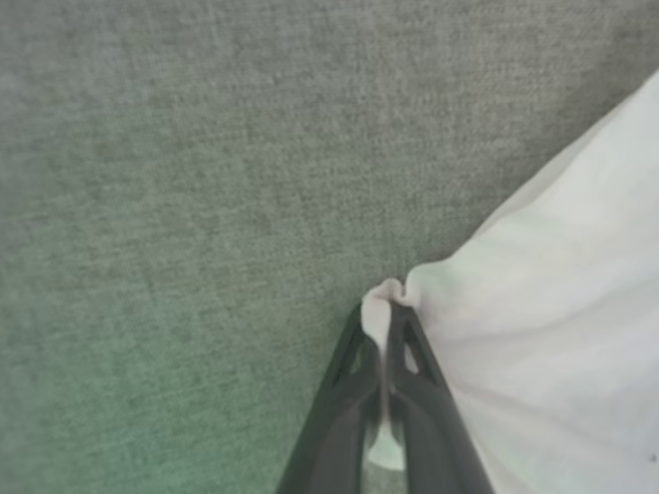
Looking through the camera, the point at (355, 152) is about 8 cm away.
The distance from the camera to the point at (43, 251) is 9 cm.
The Euclidean distance from the point at (199, 177) to the point at (560, 314) measures 8 cm.
From where the picture was taken, the point at (365, 169) is about 9 cm away.
Straight-line distance, the point at (98, 397) to the point at (355, 152): 7 cm.
From where the picture was taken, the point at (98, 397) is about 9 cm away.
In the real scene, the point at (43, 251) and the point at (554, 76) are separated by 10 cm, point to point.
